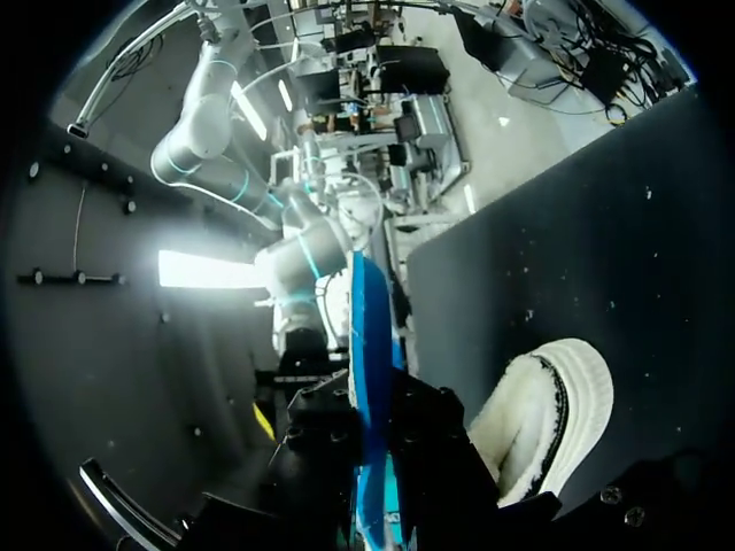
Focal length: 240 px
more remote of the spot at <272, 386> and the spot at <187, 230> - the spot at <187, 230>
lens-to-spot at <216, 217> distance - 3.0 meters
the spot at <414, 114> depth - 1.5 meters
est. distance the spot at <262, 349> to the spot at <311, 316> - 4.5 meters
the spot at <217, 445> observed depth - 2.3 meters
the spot at <262, 349> depth estimate - 4.2 meters
distance from the spot at <216, 217> to the spot at <414, 114> - 3.0 meters
the spot at <187, 230> to the spot at <217, 445> straight line - 3.0 meters
